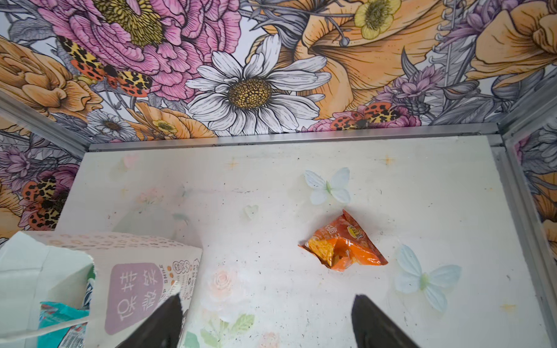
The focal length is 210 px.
Operator: what is distance of the orange packet at (345, 246) to the camera
[inches] No need to be exact.
Robot: 14 inches
Operator: Tell me the distance from the viewpoint to the bag at (137, 281). [inches] No need to be exact.
Robot: 10 inches
Operator: Estimate the camera's range to point (118, 208). [inches] No need to be exact.
Robot: 22 inches
Operator: Tell me how far into the scene point (376, 301) sits, measured from the camera. [inches] No need to be exact.
Robot: 15 inches
Operator: How far does the bag at (137, 281) sit from the orange packet at (345, 246)? [inches] No need to be exact.
Robot: 13 inches
Operator: Depth reading at point (304, 180)? [inches] No need to be exact.
Robot: 20 inches
Operator: Of the two, point (476, 100) and point (261, 19), which is closest to the camera?
Robot: point (261, 19)
